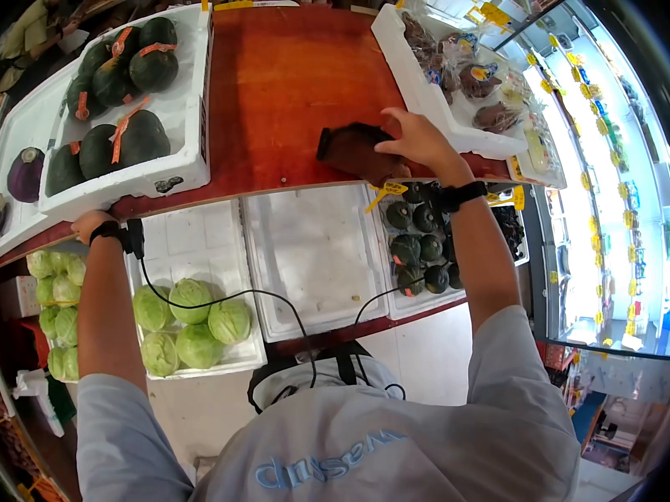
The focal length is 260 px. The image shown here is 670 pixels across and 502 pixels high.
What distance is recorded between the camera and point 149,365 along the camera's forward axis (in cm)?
57.0

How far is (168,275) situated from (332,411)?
2.325 ft

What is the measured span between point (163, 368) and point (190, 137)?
66.2cm

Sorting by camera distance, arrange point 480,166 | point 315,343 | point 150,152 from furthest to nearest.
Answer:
point 315,343 → point 480,166 → point 150,152

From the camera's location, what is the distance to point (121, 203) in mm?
345

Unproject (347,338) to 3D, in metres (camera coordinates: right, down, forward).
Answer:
(0.048, 0.322, 0.910)

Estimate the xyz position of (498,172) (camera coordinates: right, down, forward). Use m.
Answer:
(0.474, -0.230, 0.610)

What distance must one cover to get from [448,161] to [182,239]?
0.80 metres

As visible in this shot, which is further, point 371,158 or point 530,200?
point 530,200

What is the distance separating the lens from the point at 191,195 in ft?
1.28

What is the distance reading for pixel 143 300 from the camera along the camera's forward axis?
60.5 centimetres

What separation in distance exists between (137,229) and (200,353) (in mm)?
425

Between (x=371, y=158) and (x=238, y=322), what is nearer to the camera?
(x=371, y=158)

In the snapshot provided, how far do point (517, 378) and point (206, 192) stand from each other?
1.717 feet

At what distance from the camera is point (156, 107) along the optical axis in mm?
355

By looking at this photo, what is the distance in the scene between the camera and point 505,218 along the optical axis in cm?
110.6

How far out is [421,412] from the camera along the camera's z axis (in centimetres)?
26.5

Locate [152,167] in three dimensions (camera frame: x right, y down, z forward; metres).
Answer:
(-0.253, -0.119, 0.279)

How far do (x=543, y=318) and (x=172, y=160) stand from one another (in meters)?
2.77

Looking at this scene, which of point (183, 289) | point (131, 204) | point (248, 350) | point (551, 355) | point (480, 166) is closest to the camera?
point (131, 204)

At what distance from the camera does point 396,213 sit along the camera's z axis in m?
0.91

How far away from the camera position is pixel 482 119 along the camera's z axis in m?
0.53

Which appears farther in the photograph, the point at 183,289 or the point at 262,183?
the point at 183,289
